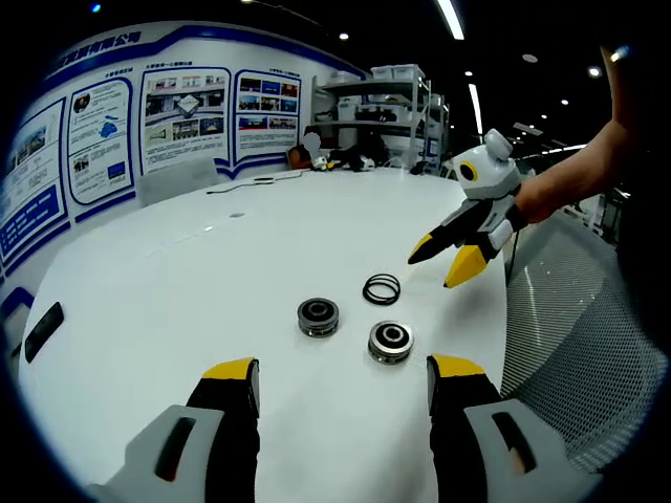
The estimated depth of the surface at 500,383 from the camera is 15 cm.
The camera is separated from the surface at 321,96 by 246 cm.
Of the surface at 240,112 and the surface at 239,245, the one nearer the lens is the surface at 239,245.
